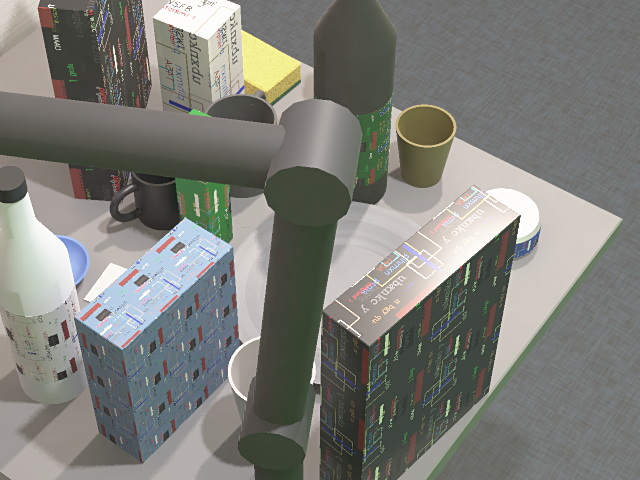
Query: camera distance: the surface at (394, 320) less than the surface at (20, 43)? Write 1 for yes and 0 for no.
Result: 1
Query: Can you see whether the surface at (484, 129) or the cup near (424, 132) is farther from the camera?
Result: the surface at (484, 129)
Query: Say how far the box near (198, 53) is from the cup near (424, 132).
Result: 0.29 m
